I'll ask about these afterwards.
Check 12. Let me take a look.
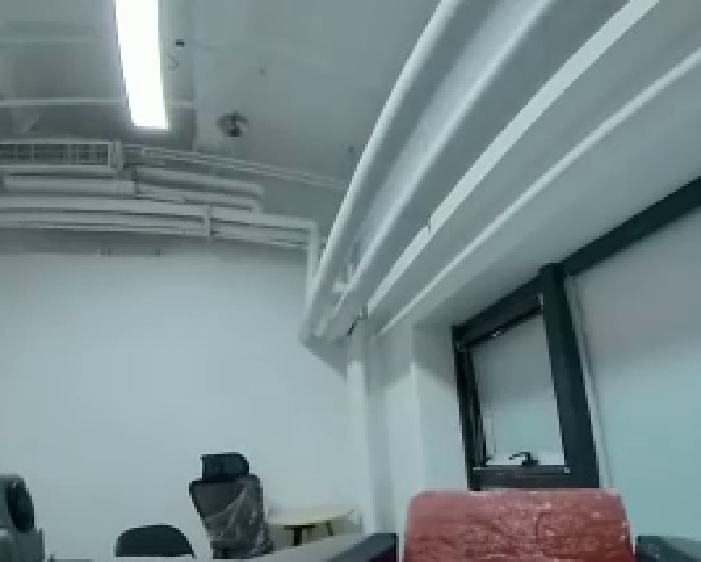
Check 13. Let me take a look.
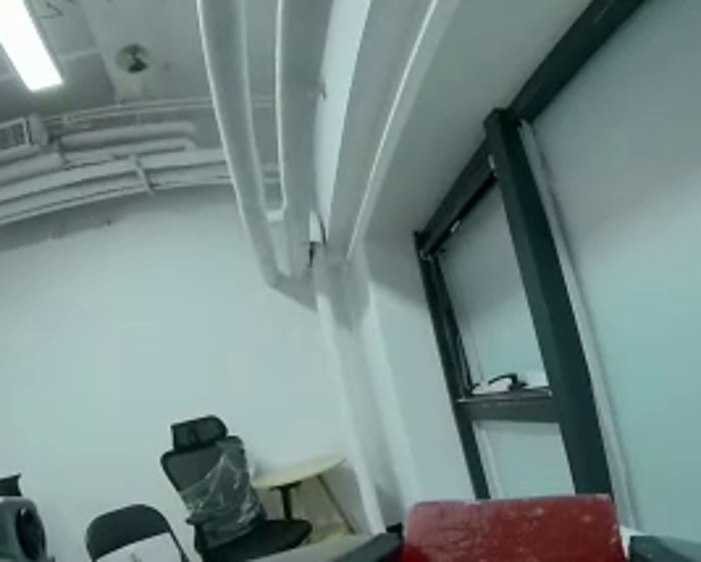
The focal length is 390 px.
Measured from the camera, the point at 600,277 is 0.86 m away.
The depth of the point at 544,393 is 1.09 m.
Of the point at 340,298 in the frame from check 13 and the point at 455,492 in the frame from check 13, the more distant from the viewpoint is the point at 340,298 in the frame from check 13.
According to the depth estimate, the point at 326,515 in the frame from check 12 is 2.43 m from the camera.
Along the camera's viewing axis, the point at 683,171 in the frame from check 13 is 0.59 m out.
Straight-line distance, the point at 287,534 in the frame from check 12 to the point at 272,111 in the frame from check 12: 2.87 m.
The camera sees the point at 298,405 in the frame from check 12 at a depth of 3.09 m.
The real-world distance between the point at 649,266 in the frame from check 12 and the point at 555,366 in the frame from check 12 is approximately 0.56 m.
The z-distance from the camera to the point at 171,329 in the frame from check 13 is 2.90 m.
